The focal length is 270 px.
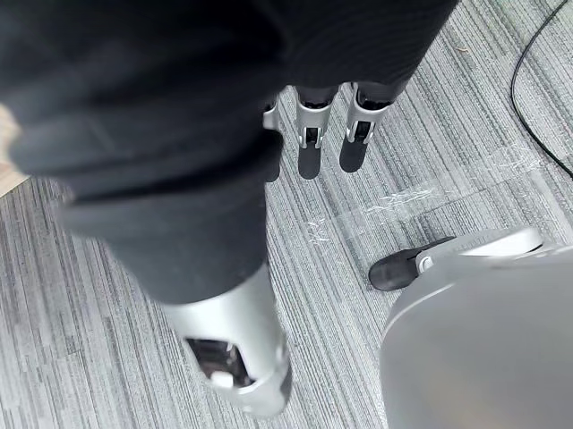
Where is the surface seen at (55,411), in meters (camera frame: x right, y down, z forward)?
(-0.776, 0.651, 0.927)

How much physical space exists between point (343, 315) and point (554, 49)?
0.631 meters

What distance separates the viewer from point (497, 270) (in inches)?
6.07

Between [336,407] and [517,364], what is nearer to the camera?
[517,364]

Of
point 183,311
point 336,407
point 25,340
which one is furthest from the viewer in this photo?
point 25,340

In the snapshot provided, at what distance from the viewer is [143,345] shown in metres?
0.770

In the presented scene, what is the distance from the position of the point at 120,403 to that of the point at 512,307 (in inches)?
40.20

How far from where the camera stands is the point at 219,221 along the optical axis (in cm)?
6.4

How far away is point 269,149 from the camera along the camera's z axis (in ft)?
0.204

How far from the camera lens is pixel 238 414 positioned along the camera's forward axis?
665mm

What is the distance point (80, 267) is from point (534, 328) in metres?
1.070

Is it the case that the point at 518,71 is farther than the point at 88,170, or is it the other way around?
the point at 518,71

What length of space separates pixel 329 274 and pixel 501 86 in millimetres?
484

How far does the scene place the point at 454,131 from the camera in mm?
517

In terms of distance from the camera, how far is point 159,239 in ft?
0.208

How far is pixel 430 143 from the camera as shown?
0.530m

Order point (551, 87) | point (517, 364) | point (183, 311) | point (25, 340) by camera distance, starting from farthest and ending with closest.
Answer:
point (25, 340) → point (551, 87) → point (517, 364) → point (183, 311)

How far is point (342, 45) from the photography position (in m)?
0.065

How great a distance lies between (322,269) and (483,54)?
1.699 feet

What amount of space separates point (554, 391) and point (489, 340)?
3.2cm

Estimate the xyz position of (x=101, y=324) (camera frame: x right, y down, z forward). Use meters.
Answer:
(-0.546, 0.308, 0.835)

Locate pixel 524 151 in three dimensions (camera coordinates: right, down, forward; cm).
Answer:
(44.0, -13.3, 48.0)
